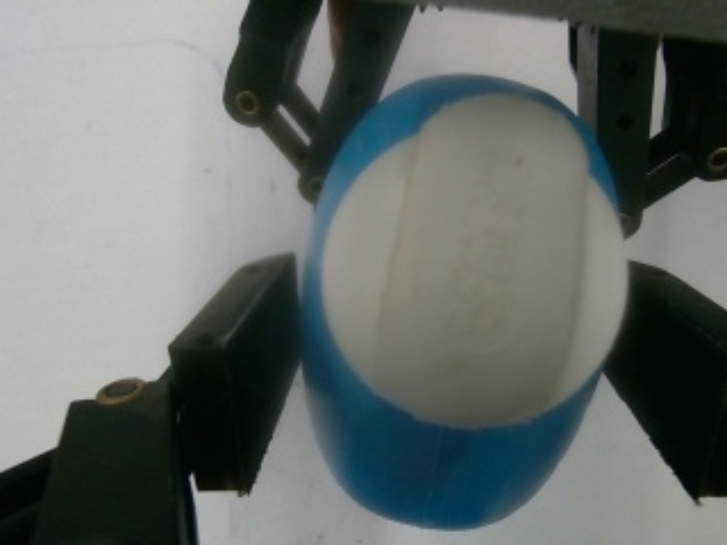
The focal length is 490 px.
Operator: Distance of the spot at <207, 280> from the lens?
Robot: 28.8cm
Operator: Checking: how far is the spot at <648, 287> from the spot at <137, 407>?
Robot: 8.6cm
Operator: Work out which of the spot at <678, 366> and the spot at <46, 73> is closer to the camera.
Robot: The spot at <678, 366>
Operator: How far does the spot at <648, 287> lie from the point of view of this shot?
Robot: 8.6cm
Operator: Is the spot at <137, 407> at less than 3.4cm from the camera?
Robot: No
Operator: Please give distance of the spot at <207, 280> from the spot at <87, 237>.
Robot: 7.5cm
